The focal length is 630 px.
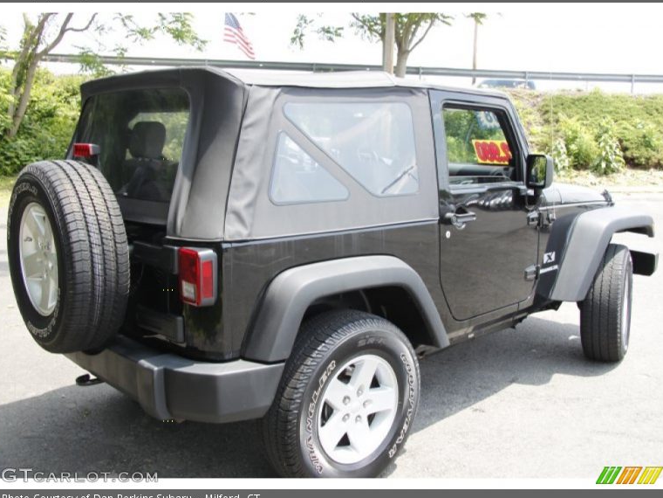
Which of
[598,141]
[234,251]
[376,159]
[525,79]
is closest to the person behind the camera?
[234,251]

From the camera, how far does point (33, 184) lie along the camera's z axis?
8.91ft

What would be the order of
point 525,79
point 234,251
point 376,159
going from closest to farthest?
1. point 234,251
2. point 376,159
3. point 525,79

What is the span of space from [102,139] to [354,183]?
1.45 metres

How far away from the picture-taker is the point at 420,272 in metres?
3.27

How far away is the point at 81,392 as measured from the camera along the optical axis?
4.07 metres

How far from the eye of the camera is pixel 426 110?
11.0 feet

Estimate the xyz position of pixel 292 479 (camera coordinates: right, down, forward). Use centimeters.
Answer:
(-17, 101, 279)

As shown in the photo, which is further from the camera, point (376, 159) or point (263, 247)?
point (376, 159)

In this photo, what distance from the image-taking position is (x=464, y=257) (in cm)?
352

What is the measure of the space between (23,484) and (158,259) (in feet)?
4.21

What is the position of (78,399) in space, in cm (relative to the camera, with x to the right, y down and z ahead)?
(-157, 94, 397)

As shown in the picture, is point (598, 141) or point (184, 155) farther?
point (598, 141)

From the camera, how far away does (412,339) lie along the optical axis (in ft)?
11.2

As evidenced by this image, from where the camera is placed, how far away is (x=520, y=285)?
13.2 ft

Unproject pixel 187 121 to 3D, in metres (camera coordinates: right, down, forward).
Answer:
(-0.64, -0.56, 2.80)

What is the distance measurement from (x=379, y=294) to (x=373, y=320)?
1.01 feet

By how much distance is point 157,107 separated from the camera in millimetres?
3061

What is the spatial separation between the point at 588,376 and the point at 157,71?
135 inches

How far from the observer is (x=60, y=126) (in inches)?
636

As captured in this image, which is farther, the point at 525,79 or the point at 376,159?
the point at 525,79

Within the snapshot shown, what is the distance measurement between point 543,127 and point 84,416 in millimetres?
17100

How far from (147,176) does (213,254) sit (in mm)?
803
